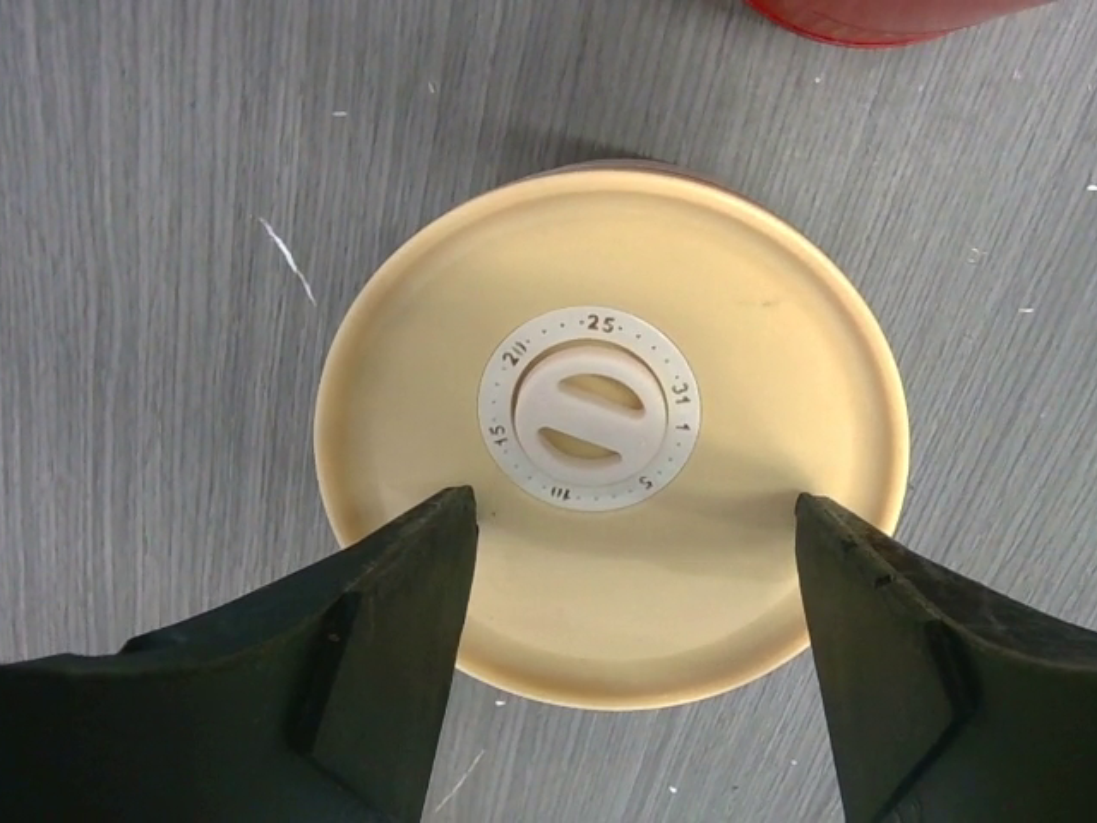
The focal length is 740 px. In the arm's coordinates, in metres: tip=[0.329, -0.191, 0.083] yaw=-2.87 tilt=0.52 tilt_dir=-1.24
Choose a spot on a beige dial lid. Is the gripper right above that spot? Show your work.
Beige dial lid: at (633, 600)
Where the gripper would land: (633, 505)
Gap right in the picture ≈ 0.000 m
Gap up in the picture ≈ -0.022 m
Picture right, in the arm's axes = (cos(yaw), sin(yaw)) = (cos(-2.87), sin(-2.87)) = (-0.963, -0.268)
Picture up, in the arm's axes = (-sin(yaw), cos(yaw)) = (0.268, -0.963)
Move = gap right · picture right + gap up · picture up = 0.000 · (-0.963, -0.268) + (-0.022) · (0.268, -0.963) = (-0.006, 0.021) m
New position = tip + move = (0.329, -0.191) + (-0.006, 0.021) = (0.323, -0.170) m
Distance to move = √((-0.006)² + 0.021²) = 0.022 m
Lined up (within 0.02 m)? 0.022 ≥ 0.02, so no
